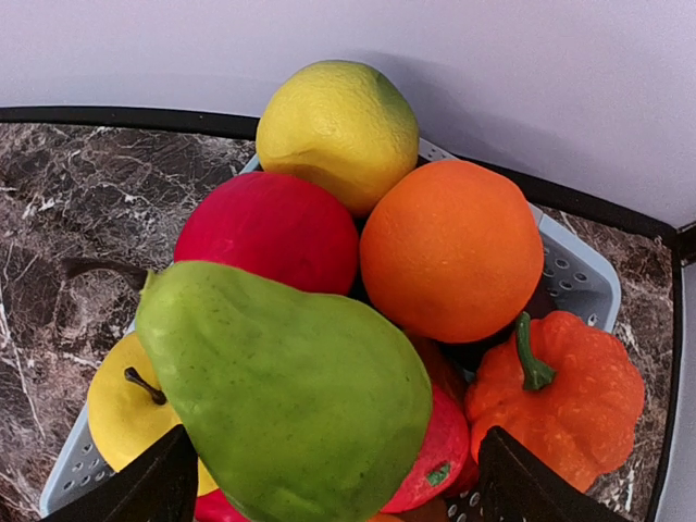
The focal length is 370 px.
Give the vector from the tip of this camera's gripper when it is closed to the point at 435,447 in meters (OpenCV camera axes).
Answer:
(0.035, 0.015, 0.026)

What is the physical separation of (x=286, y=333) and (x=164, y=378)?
0.03m

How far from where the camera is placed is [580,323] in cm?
13.2

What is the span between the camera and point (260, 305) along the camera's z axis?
3.15 inches

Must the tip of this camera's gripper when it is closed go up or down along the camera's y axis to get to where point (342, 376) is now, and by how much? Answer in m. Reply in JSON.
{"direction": "up", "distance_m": 0.026}

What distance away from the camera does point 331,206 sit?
14.2 cm

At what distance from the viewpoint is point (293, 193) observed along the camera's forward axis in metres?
0.14

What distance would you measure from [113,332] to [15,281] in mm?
128

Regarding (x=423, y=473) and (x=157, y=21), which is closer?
(x=423, y=473)

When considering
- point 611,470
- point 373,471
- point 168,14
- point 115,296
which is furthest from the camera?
point 115,296

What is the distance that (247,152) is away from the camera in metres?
0.28

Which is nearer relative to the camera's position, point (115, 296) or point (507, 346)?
point (507, 346)

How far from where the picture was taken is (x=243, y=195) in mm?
132

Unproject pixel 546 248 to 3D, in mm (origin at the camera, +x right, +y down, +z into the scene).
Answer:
(114, -7, 182)

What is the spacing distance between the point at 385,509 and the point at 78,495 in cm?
17.8

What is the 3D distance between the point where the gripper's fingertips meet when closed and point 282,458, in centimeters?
2.6

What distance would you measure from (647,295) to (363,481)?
32.0cm

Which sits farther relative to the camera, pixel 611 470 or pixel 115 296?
pixel 115 296

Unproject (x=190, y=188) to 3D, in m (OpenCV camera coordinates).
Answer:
(-0.114, -0.057, 0.270)

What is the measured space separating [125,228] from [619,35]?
363mm

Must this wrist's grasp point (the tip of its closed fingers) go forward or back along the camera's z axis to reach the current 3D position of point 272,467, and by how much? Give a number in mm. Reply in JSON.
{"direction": "back", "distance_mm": 21}

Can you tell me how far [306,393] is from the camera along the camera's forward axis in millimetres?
76

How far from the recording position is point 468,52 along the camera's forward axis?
7.74 inches

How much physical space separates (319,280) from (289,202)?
3.0 centimetres

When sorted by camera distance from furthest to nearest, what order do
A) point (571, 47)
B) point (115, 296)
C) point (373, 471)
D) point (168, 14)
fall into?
point (115, 296)
point (168, 14)
point (571, 47)
point (373, 471)

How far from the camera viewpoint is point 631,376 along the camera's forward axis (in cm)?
10.6

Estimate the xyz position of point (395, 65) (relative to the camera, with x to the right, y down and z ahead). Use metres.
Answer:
(0.038, -0.129, 0.221)
